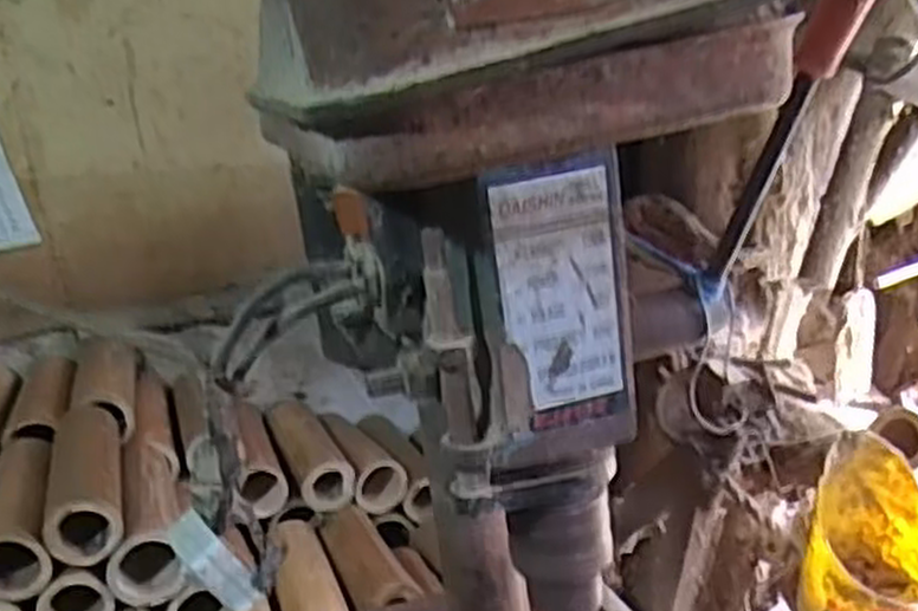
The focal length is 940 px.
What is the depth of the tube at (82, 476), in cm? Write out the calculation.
Edges: (82, 404), (82, 566)
True span ≈ 12.8 cm
Span in the image = 566 − 404 = 162 px
Distance from the camera = focal length × true span / span in the image = 940 × 12.8 / 162 = 74.3 cm
